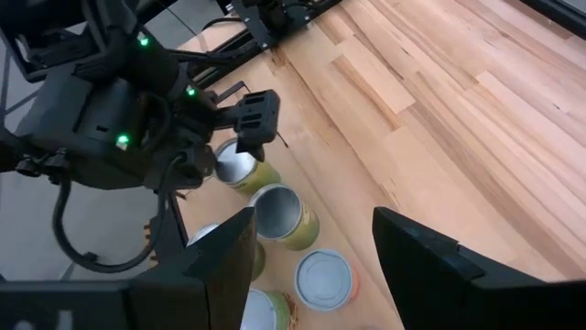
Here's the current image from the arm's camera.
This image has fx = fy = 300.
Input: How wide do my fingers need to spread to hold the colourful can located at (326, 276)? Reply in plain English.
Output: Close to 68 millimeters.
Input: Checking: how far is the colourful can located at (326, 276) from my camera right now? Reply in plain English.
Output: Its depth is about 326 millimeters.
